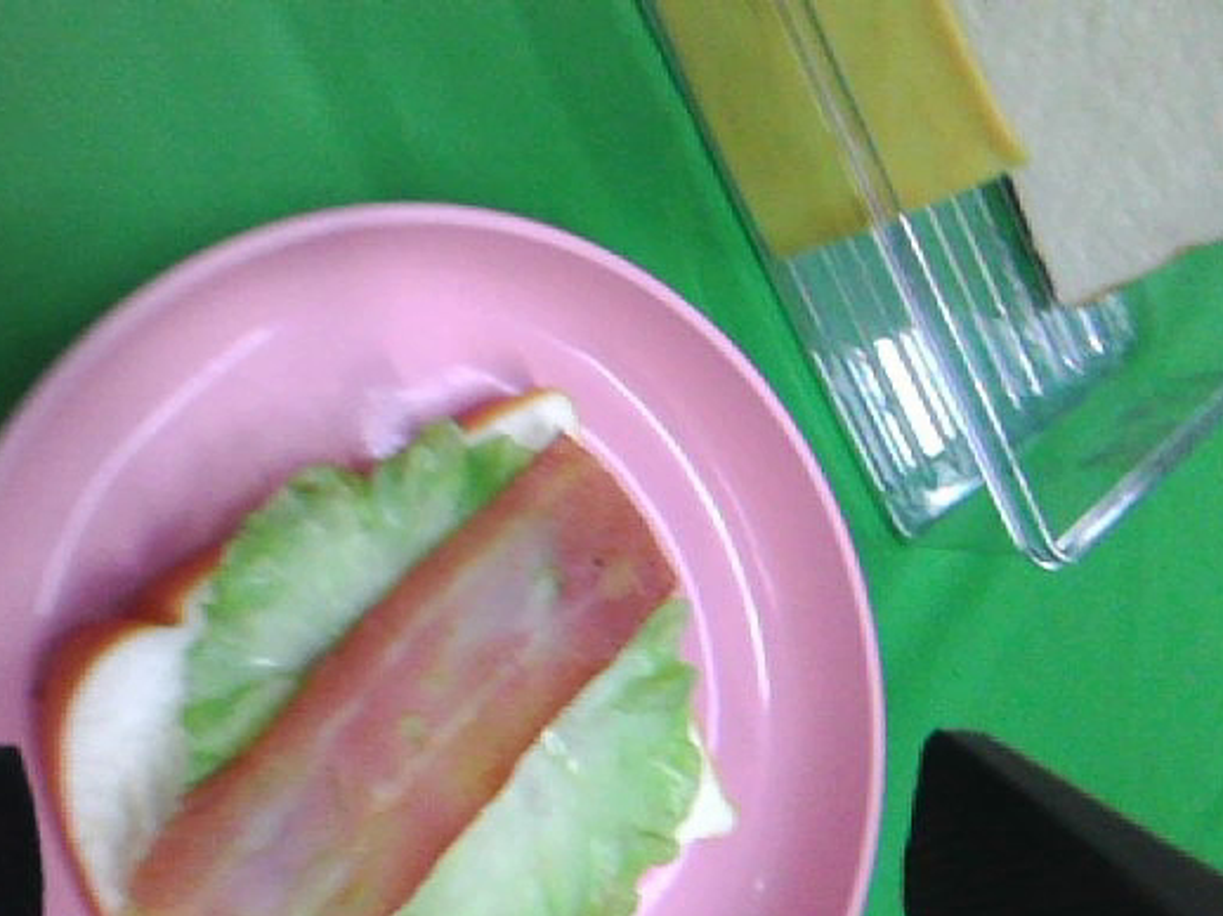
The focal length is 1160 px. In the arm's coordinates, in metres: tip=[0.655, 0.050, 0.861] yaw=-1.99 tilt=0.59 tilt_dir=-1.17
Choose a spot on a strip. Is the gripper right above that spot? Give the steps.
Strip: pixel (279, 867)
Spot straight below the gripper: (231, 713)
Error right in the image ~ 0.009 m
Error up in the image ~ -0.027 m
Image right, in the arm's axes = (cos(yaw), sin(yaw)) = (cos(-1.99), sin(-1.99)) = (-0.407, -0.913)
Image up, in the arm's axes = (-sin(yaw), cos(yaw)) = (0.913, -0.407)
Move = error right * image right + error up * image up = 0.009 * (-0.407, -0.913) + (-0.027) * (0.913, -0.407) = (-0.028, 0.003) m
New position = tip + move = (0.655, 0.050) + (-0.028, 0.003) = (0.627, 0.053) m
Length of the move = sqrt((-0.028)**2 + 0.003**2) = 0.028 m
Lined up (within 0.02 m)? 0.028 >= 0.02, so no
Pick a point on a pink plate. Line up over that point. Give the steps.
Pink plate: pixel (305, 341)
Spot straight below the gripper: (231, 713)
Error right in the image ~ 0.018 m
Error up in the image ~ 0.074 m
Image right, in the arm's axes = (cos(yaw), sin(yaw)) = (cos(-1.99), sin(-1.99)) = (-0.407, -0.913)
Image up, in the arm's axes = (-sin(yaw), cos(yaw)) = (0.913, -0.407)
Move = error right * image right + error up * image up = 0.018 * (-0.407, -0.913) + 0.074 * (0.913, -0.407) = (0.060, -0.047) m
New position = tip + move = (0.655, 0.050) + (0.060, -0.047) = (0.715, 0.003) m
Length of the move = sqrt(0.060**2 + (-0.047)**2) = 0.076 m
Already lined up (within 0.02 m)? 0.076 >= 0.02, so no
